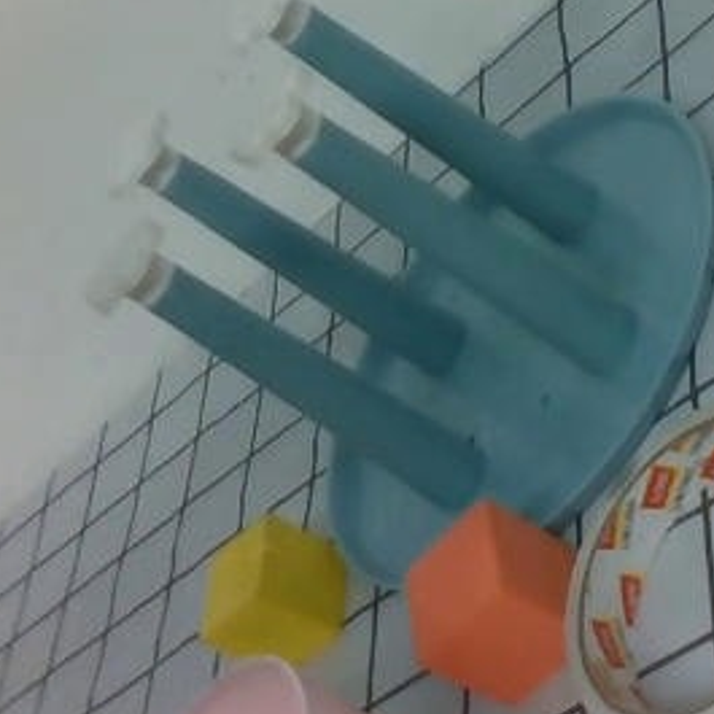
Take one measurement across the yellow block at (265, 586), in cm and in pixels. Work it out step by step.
Actual span ≈ 4.2 cm
Edge pixels: (209, 581), (343, 594)
Span in pixels = √((343 − 209)² + (594 − 581)²) = 135 px
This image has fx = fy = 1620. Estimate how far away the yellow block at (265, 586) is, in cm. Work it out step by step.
Distance = focal length × actual span ÷ span in pixels = 1620 × 4.2 ÷ 135 = 50.4 cm
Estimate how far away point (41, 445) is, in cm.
74.4
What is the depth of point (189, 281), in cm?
43.2
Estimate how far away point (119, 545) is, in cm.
65.3
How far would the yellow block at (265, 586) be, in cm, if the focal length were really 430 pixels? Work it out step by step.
Distance = focal length × actual span ÷ span in pixels = 430 × 4.2 ÷ 135 = 13.4 cm
